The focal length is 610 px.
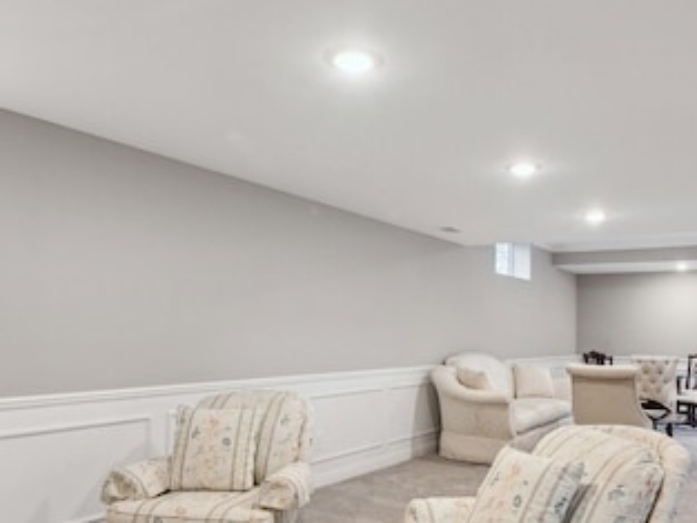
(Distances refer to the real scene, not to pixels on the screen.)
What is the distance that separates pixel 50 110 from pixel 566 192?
11.5ft

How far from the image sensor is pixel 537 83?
2.64m

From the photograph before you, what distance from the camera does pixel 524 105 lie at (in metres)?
2.91

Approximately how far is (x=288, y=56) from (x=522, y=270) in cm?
646

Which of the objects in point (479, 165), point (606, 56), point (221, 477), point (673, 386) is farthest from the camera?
point (673, 386)

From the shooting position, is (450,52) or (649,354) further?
(649,354)

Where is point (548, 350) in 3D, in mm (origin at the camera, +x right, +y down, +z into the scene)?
(3081, 1367, 8877)

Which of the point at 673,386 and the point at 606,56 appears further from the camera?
the point at 673,386

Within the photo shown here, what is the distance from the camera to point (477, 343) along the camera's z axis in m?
7.17

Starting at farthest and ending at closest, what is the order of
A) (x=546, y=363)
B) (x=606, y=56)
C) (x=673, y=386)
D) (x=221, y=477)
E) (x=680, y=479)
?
1. (x=546, y=363)
2. (x=673, y=386)
3. (x=221, y=477)
4. (x=606, y=56)
5. (x=680, y=479)

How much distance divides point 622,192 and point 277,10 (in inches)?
136

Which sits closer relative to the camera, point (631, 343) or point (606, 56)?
point (606, 56)

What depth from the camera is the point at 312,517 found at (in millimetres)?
4080

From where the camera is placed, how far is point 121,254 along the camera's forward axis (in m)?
3.73

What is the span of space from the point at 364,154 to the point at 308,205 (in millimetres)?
1354

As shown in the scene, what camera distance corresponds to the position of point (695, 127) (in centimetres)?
309

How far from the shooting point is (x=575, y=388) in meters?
5.41

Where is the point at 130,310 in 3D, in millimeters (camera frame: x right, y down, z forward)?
(-1270, 307, 3753)

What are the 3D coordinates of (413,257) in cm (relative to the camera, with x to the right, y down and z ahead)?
(70, -3, 626)

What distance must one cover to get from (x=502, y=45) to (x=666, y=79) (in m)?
0.79

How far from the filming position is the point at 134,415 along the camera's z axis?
3.68 metres

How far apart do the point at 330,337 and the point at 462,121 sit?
8.37ft

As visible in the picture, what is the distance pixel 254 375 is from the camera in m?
4.49
